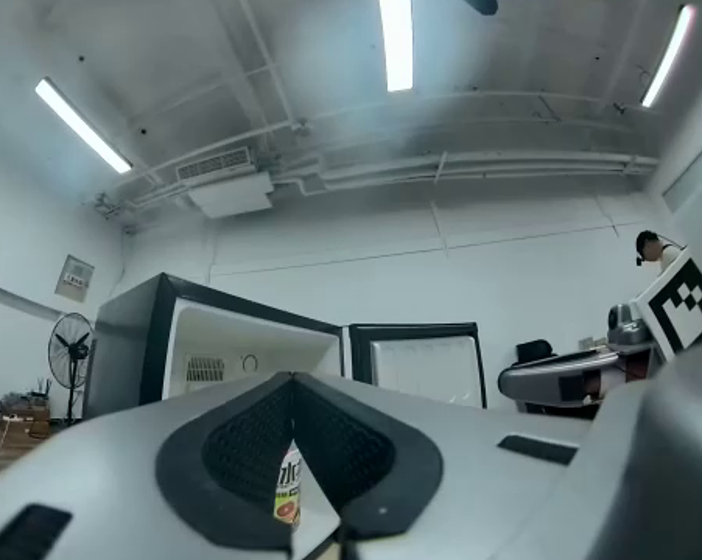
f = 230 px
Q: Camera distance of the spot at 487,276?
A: Approximately 2.32 meters.
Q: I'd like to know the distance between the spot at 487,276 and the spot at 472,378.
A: Estimated: 2.02 meters.
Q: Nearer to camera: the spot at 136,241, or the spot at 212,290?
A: The spot at 212,290 is closer to the camera.
